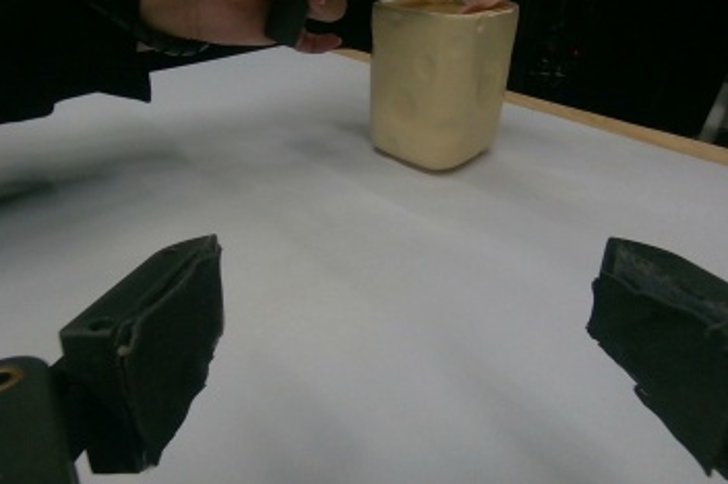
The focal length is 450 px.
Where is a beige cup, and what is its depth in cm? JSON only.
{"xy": [443, 79], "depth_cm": 29.6}
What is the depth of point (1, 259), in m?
0.257
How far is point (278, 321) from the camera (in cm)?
21.7
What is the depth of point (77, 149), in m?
0.377
